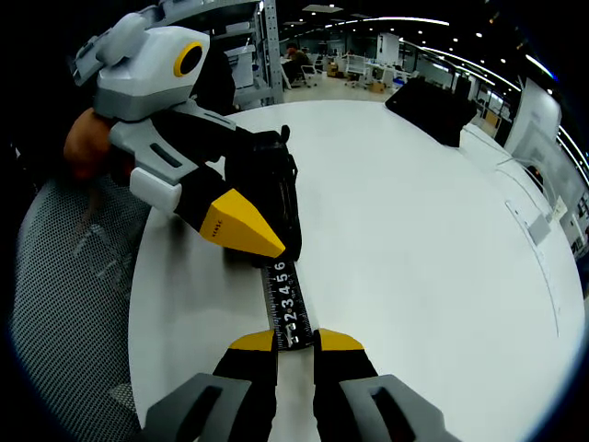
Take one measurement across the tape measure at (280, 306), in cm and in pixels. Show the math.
Actual size: about 2.5 cm
Endpoints: (268, 310), (303, 301)
Size in pixels = sqrt((303 - 268)^2 + (310 - 301)^2) = 36 px
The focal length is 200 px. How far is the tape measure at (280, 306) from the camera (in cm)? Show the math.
Depth = focal length * actual size / size in pixels = 200 * 2.5 / 36 = 13.9 cm
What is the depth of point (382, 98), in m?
2.590
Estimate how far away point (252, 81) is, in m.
0.952
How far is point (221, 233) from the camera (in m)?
0.114
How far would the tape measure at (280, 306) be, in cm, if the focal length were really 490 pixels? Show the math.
Depth = focal length * actual size / size in pixels = 490 * 2.5 / 36 = 34.0 cm
